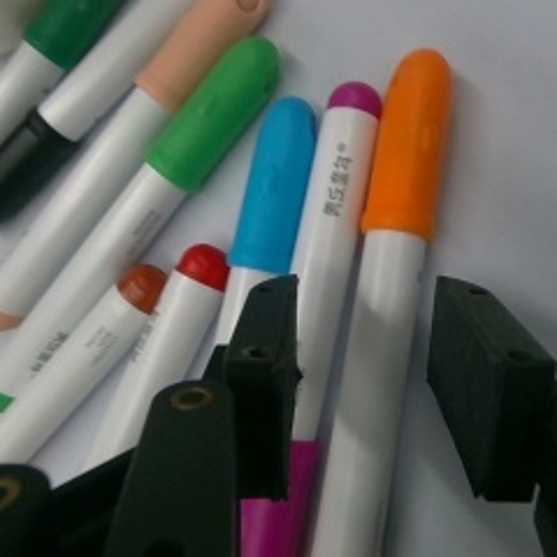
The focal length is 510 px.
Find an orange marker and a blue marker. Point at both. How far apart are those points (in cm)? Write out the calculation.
Orange marker: at (404, 163), depth ≈ 12.0 cm
Blue marker: at (270, 198), depth ≈ 12.9 cm
Offset across the image ≈ 3.4 cm
Depth offset = 12.9 − 12.0 = 0.9 cm
Total distance = √(offset across the image² + depth offset²) = √(3.4² + 0.9²) = 3.5 cm
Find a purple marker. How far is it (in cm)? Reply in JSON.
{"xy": [335, 210], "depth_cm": 12.5}
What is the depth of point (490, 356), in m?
0.071
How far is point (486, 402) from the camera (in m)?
0.073
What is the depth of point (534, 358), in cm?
6.9
